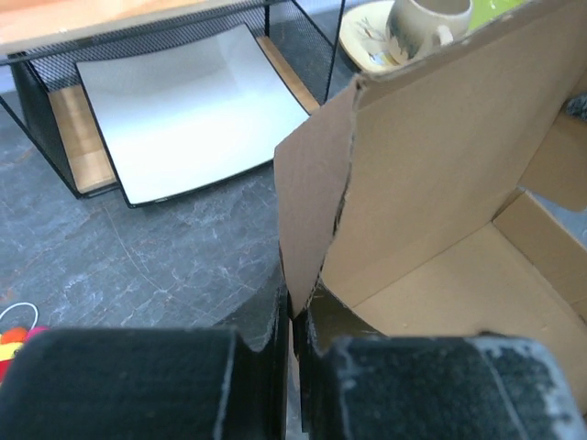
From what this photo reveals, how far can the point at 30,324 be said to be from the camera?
0.307m

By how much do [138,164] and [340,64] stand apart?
31.3 cm

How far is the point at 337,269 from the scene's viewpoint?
0.835ft

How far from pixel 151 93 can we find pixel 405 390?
0.448 metres

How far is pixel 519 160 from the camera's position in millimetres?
293

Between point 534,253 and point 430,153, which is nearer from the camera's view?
point 430,153

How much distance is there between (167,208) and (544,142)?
0.350 metres

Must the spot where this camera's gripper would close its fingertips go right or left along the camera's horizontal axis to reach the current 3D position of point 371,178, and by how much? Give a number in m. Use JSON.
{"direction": "right", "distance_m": 0.040}

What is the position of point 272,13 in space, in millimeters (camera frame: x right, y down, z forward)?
(-40, -323, 553)

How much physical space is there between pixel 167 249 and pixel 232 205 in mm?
79

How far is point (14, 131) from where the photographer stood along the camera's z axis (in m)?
0.404

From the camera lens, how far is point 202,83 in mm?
426

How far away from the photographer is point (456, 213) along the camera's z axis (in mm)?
305

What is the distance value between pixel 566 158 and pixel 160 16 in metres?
0.334

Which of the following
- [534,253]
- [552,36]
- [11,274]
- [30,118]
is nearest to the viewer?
[552,36]

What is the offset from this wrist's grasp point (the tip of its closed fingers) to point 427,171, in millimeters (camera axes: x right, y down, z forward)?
(81, -49, 71)

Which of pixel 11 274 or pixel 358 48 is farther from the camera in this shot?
pixel 358 48

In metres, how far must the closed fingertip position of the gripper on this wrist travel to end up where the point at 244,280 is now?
0.203

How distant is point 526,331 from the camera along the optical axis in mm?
337

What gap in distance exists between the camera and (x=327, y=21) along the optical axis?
22.39 inches

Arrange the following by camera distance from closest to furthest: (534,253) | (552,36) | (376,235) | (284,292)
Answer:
(284,292) → (552,36) → (376,235) → (534,253)

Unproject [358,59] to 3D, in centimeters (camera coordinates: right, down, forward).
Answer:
(8.0, -22.0, 48.4)

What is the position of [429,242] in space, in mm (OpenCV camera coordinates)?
(117, 19, 322)

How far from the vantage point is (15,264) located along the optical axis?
33.1 centimetres

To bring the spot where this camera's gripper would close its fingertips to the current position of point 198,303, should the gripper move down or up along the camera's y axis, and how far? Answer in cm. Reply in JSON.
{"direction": "down", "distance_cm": 5.7}

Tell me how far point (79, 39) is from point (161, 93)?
16.3 centimetres
